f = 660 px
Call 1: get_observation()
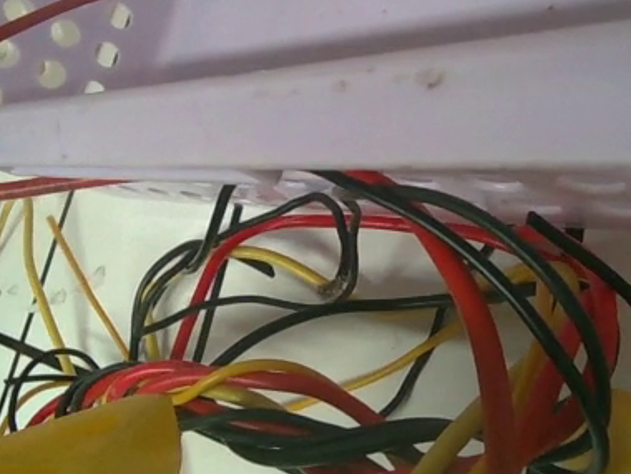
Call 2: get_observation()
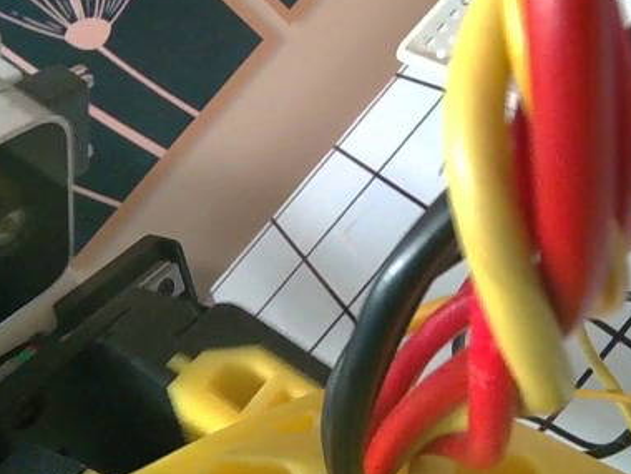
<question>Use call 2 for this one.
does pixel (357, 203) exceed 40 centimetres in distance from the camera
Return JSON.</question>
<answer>{"result": true}</answer>
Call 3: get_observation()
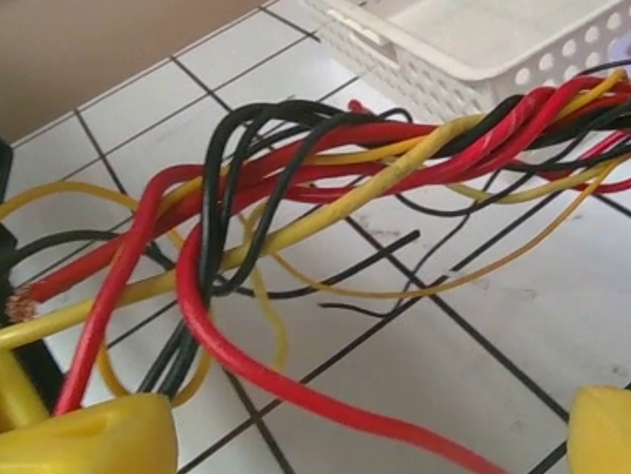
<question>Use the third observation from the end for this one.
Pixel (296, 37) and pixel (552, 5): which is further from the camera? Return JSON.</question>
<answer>{"result": "pixel (296, 37)"}</answer>
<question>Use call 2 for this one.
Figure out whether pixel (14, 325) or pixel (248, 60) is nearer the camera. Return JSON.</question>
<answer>{"result": "pixel (14, 325)"}</answer>
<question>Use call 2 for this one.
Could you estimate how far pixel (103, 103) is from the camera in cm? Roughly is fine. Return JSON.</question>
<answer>{"result_cm": 67}</answer>
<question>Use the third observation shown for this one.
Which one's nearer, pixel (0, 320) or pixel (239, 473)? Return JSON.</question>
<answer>{"result": "pixel (0, 320)"}</answer>
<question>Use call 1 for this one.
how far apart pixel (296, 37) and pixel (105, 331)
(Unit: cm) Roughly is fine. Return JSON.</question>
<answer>{"result_cm": 11}</answer>
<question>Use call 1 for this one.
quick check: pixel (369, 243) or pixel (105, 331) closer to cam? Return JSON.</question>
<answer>{"result": "pixel (369, 243)"}</answer>
